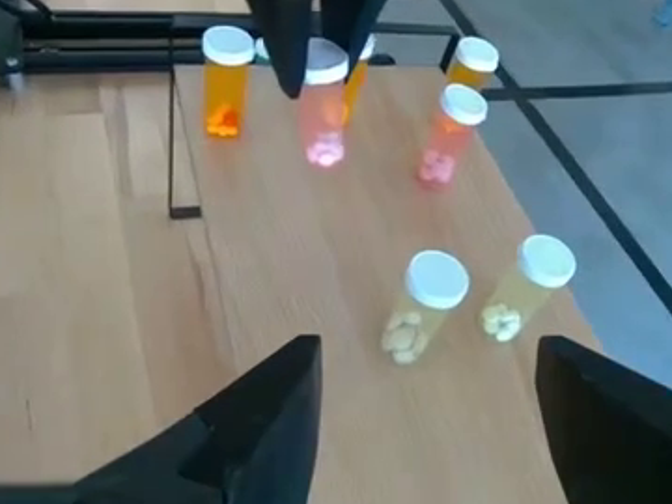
Does hugging the left side of the frame give more or less clearance from the pink bottle at (462, 114) than hugging the right side?
More

Trimming the image from the top edge downward, which of the white cap at (435, 273) or the pink bottle at (462, 114) stays visible longer?
The white cap

